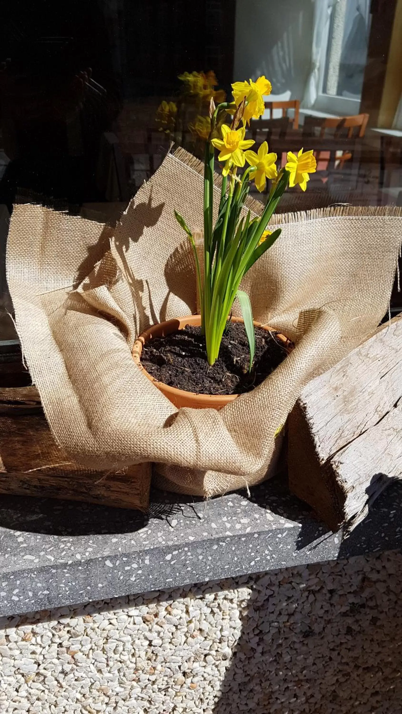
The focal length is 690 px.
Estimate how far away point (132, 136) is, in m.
1.037
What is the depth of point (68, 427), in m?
0.785
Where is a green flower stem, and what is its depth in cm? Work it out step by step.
Position in the image: (207, 230)
Edge pixels: (204, 333), (208, 142)
Size in the image = sqrt((208 - 204)**2 + (333 - 142)**2) = 191 px
True size ~ 24.3 cm
Depth = focal length * true size / size in the image = 690 * 24.3 / 191 = 87.8 cm
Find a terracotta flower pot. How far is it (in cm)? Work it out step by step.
Position in the image: (181, 393)
Edge pixels: (133, 345), (239, 395)
Size in the image = sqrt((239 - 133)**2 + (395 - 345)**2) = 117 px
True size ~ 14.8 cm
Depth = focal length * true size / size in the image = 690 * 14.8 / 117 = 87.3 cm
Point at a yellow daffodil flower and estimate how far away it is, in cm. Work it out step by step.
Position in the image: (262, 166)
Edge pixels: (261, 143), (263, 190)
Size in the image = sqrt((263 - 261)**2 + (190 - 143)**2) = 47 px
True size ~ 5.5 cm
Depth = focal length * true size / size in the image = 690 * 5.5 / 47 = 80.7 cm
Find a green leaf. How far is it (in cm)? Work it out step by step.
Position in the image: (248, 323)
Edge pixels: (243, 290), (250, 370)
Size in the image = sqrt((250 - 243)**2 + (370 - 290)**2) = 80 px
True size ~ 10.3 cm
Depth = focal length * true size / size in the image = 690 * 10.3 / 80 = 88.8 cm
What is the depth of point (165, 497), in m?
0.925
